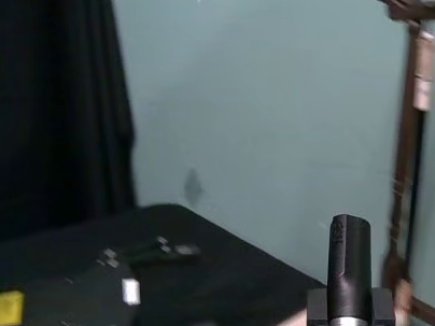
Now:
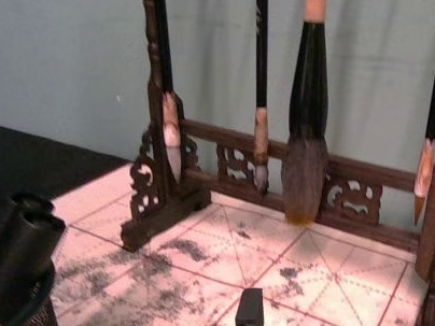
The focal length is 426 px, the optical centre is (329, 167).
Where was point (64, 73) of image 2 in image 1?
[283, 197]
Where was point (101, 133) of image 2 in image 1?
[307, 255]
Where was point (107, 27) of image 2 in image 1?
[329, 167]
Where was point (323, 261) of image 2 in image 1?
out of view
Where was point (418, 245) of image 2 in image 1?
out of view
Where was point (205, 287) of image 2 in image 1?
out of view
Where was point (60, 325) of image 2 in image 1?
out of view
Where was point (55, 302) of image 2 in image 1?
out of view
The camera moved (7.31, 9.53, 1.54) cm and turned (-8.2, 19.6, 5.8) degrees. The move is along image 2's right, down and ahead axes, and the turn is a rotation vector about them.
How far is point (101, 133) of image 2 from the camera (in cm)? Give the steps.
Match in image 1: (307, 255)
Lens distortion: small
With the camera's turn undone = (307, 255) rotated by (8.2, -19.6, -5.8) degrees = (161, 206)
Shift in y = 206 − 133 = 73 px
Pixels from centre = 206 − 167 = 39 px
Depth = (focal length × move down − pixels from centre × move ahead) / shift = (426 × 9.53 − 39 × 1.54) / 73 = (4059.78 − 60.06) / 73 = 3999.72 / 73 = 54.8 cm
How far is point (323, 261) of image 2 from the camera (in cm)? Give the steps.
Match in image 1: out of view, so can't triangulate
Depth by eye ≈ 35.9 cm
